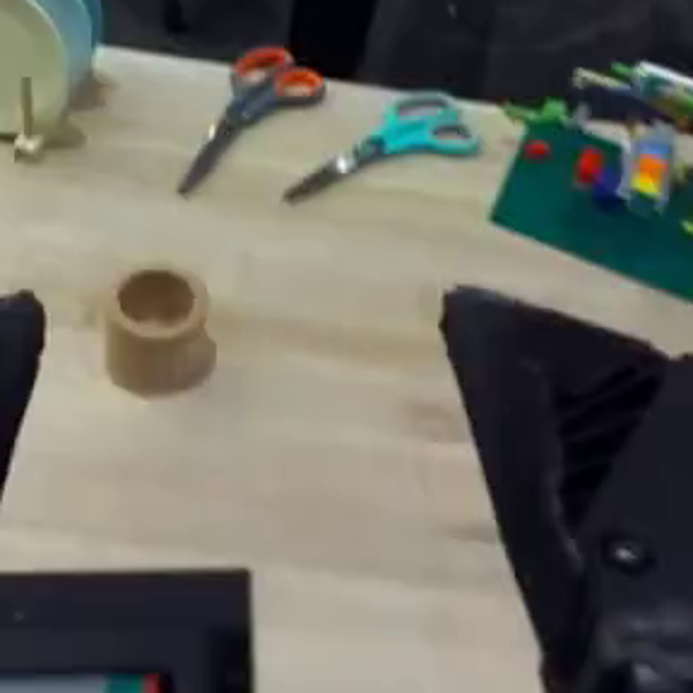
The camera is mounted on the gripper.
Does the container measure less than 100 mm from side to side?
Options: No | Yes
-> Yes
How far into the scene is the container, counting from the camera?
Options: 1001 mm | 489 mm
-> 489 mm
